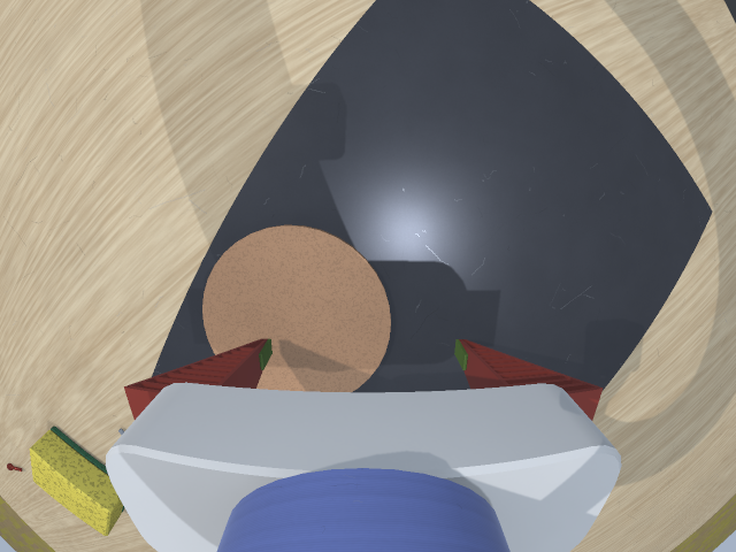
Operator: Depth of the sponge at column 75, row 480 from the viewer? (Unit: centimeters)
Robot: roughly 18.8 cm
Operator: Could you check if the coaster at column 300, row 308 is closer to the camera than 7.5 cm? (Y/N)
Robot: N
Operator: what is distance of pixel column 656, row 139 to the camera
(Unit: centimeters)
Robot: roughly 16.2 cm
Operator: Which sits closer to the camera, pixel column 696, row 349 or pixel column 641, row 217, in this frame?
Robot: pixel column 641, row 217
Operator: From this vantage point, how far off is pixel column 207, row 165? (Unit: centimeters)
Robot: roughly 16.8 cm
